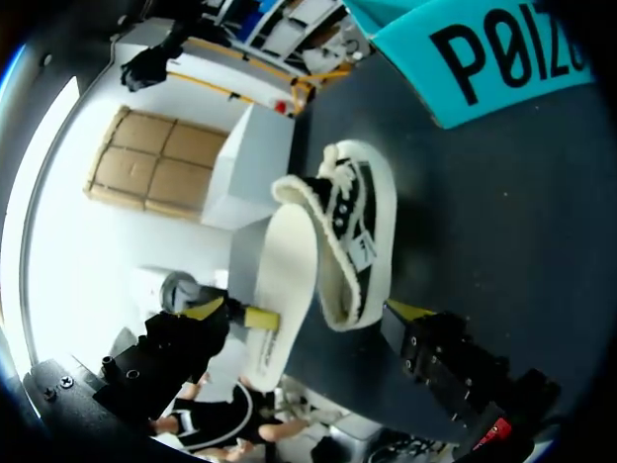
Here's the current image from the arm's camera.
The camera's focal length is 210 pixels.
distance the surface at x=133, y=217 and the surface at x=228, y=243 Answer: approximately 0.81 m
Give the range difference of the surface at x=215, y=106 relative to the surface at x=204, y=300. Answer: approximately 1.38 m
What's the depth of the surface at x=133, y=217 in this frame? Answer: approximately 1.14 m
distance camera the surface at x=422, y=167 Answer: approximately 0.23 m
